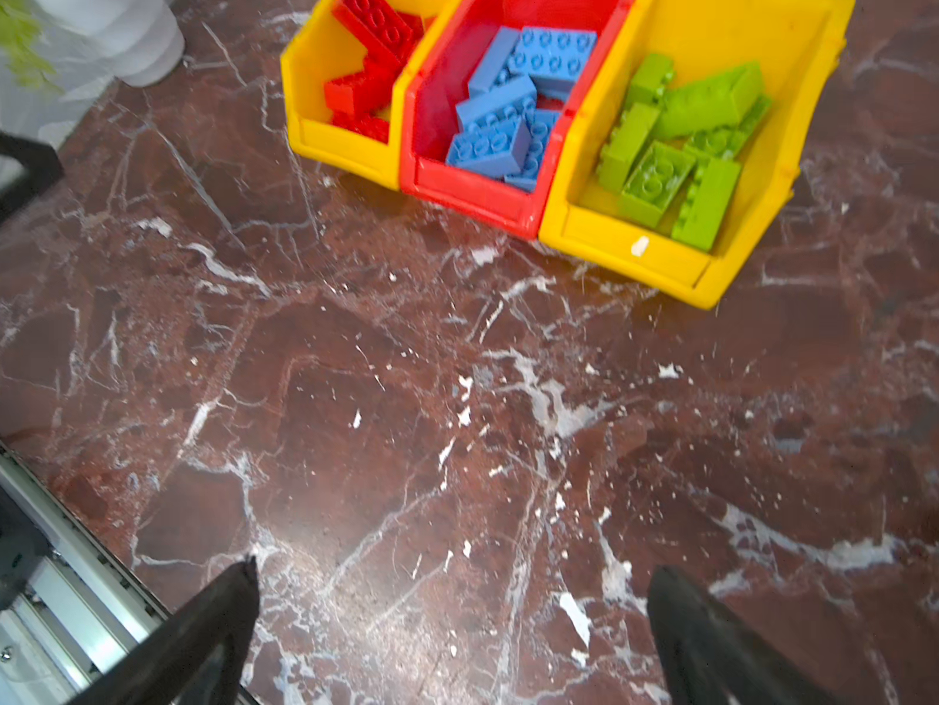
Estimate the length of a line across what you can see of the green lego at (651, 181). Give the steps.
Real span ≈ 3.4 cm
Opposite edges: (633, 171), (675, 195)
Span in pixels = √((675 - 633)² + (195 - 171)²) = 48 px
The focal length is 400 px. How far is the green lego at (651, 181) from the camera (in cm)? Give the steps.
Depth = focal length · real span / span in pixels = 400 · 3.4 / 48 = 28.3 cm
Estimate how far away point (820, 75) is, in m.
0.23
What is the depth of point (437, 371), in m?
0.30
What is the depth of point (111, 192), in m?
0.44
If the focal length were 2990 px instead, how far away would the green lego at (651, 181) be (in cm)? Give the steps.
Depth = focal length · real span / span in pixels = 2990 · 3.4 / 48 = 211.8 cm
